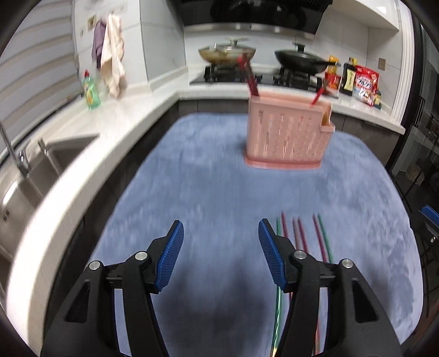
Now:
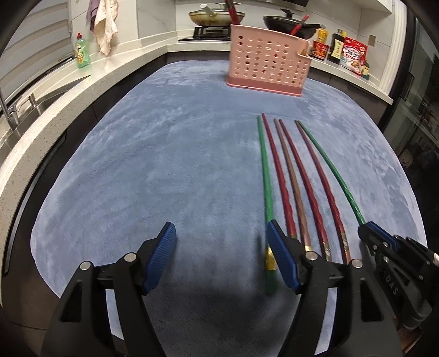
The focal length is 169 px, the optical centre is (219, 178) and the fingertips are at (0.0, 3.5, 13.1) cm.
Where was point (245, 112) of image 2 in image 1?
[265, 211]
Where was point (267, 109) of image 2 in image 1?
[286, 201]
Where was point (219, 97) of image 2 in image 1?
[237, 188]
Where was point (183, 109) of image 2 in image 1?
[202, 210]
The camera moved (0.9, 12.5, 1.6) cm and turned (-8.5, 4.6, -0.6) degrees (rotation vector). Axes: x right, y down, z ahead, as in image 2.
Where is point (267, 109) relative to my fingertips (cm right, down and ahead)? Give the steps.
Same point in image 1: (286, 201)
Lens distortion: too large to triangulate
Depth by eye ≈ 27.8 cm
Right of the camera ≈ 8.6 cm
Down from the camera ≈ -12.4 cm
Offset = (right, down, depth) - fingertips = (8.6, -12.4, 27.8) - (0.0, 3.5, 13.1) = (8.6, -15.9, 14.7) cm
Would the fingertips close on that exact spot? no
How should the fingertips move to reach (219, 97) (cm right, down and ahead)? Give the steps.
Same point in image 1: (237, 188)
Lens distortion: too large to triangulate
Depth by eye ≈ 29.3 cm
Right of the camera ≈ -0.2 cm
Down from the camera ≈ -15.1 cm
Offset = (right, down, depth) - fingertips = (-0.2, -15.1, 29.3) - (0.0, 3.5, 13.1) = (-0.2, -18.6, 16.2) cm
Would the fingertips close on that exact spot? no
